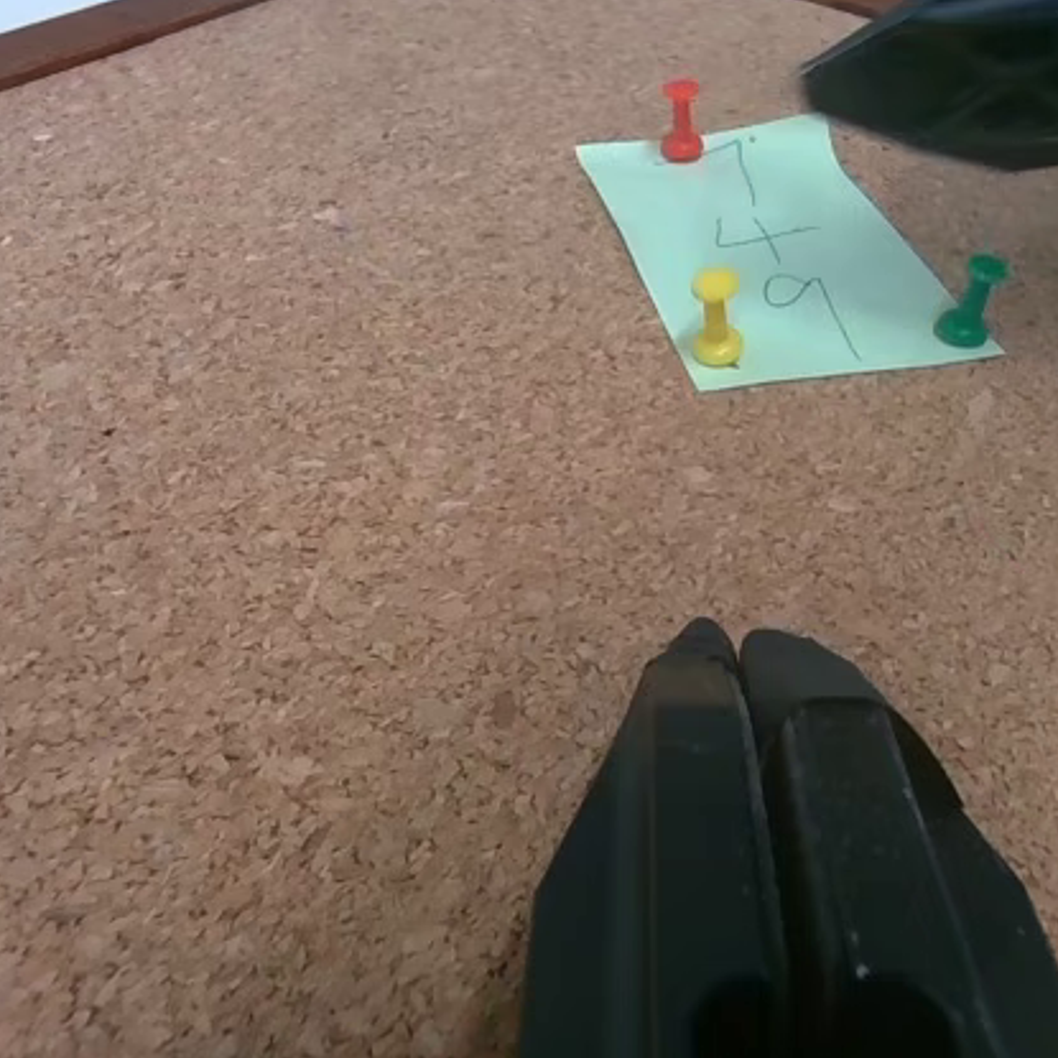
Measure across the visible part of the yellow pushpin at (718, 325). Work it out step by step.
Actual span ~ 1.4 cm
Edge pixels: (718, 268), (718, 365)
Span in the image = 365 - 268 = 97 px
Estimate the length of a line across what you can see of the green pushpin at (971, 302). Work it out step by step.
Actual span ~ 1.4 cm
Edge pixels: (957, 344), (987, 255)
Span in the image = sqrt((987 - 957)**2 + (344 - 255)**2) = 94 px
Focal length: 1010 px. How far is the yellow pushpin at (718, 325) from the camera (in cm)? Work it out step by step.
Distance from the camera = focal length * actual span / span in the image = 1010 * 1.4 / 97 = 14.6 cm
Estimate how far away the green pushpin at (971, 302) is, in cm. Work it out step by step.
Distance from the camera = focal length * actual span / span in the image = 1010 * 1.4 / 94 = 15.0 cm
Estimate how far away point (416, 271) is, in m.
0.16
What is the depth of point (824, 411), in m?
0.14
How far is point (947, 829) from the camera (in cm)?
6.9
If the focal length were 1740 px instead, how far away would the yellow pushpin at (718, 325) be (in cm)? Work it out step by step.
Distance from the camera = focal length * actual span / span in the image = 1740 * 1.4 / 97 = 25.1 cm
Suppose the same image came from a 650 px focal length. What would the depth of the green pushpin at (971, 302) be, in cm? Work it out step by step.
Distance from the camera = focal length * actual span / span in the image = 650 * 1.4 / 94 = 9.7 cm
